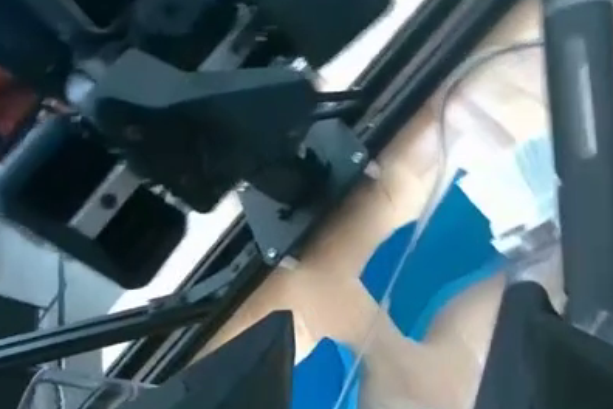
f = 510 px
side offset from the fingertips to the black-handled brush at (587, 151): Right: 7 cm
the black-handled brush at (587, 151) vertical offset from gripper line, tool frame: Up: 3 cm
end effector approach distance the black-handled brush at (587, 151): 10 cm
